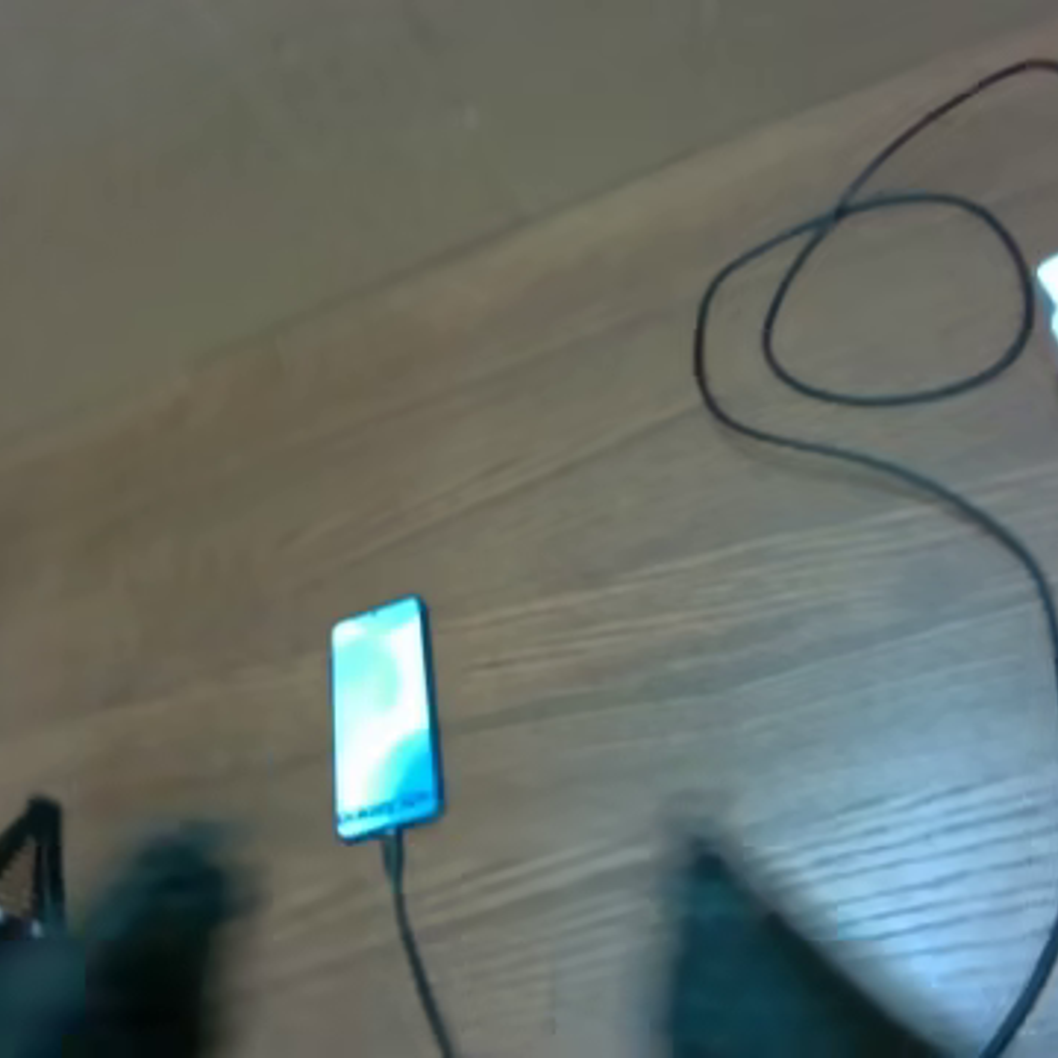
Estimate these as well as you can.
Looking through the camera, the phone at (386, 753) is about 0.620 m away.
